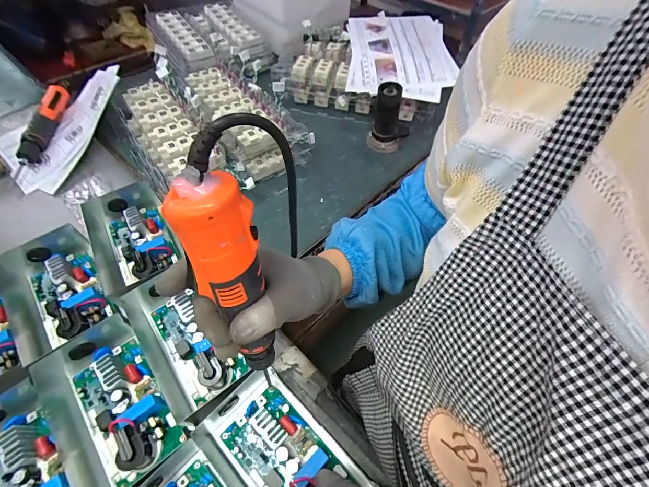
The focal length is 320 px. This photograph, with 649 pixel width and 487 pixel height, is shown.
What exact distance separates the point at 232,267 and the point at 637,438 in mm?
211

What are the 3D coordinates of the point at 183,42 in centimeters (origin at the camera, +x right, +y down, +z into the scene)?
(-39.2, -56.0, 89.4)

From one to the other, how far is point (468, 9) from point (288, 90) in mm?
1956

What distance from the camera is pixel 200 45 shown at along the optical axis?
2.883ft

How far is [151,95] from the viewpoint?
74.2 cm

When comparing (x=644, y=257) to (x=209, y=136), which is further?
(x=209, y=136)

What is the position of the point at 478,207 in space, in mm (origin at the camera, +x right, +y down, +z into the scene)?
(97, -23, 202)

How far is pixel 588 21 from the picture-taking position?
0.159 metres

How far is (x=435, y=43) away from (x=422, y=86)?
7.25 inches

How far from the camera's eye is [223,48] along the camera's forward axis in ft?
2.949

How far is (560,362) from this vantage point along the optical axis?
0.146 m

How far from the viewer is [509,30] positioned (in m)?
0.187

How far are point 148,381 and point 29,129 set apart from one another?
70.0 cm

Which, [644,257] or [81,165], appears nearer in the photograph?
[644,257]

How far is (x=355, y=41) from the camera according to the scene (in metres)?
0.825

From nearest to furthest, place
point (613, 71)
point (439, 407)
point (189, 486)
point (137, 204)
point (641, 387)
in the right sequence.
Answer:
1. point (641, 387)
2. point (613, 71)
3. point (439, 407)
4. point (189, 486)
5. point (137, 204)

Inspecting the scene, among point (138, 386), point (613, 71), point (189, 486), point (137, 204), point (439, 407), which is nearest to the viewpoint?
point (613, 71)

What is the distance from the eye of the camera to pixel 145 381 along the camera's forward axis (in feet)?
1.366

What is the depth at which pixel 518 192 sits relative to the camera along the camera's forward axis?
17.4 cm

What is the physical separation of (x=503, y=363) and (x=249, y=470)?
0.330 m

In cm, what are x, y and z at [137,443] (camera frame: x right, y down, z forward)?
(-20.7, 22.1, 35.4)

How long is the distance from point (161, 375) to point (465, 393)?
389 mm

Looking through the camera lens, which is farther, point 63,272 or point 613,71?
point 63,272
